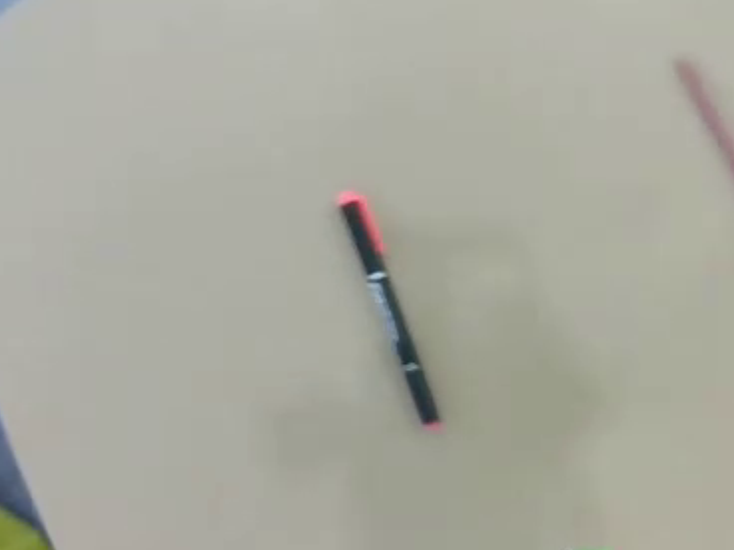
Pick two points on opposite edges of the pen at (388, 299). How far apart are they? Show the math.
Real size ≈ 13.7 cm
Opposite edges: (350, 192), (434, 428)
Size in pixels = sqrt((434 - 350)^2 + (428 - 192)^2) = 251 px
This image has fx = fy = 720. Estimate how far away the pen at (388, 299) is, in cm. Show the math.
Distance from the camera = focal length * real size / size in pixels = 720 * 13.7 / 251 = 39.3 cm
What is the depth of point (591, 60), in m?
0.365
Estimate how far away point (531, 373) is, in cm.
38.7
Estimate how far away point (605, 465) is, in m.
0.385
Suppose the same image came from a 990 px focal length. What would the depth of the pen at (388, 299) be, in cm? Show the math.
Distance from the camera = focal length * real size / size in pixels = 990 * 13.7 / 251 = 54.0 cm
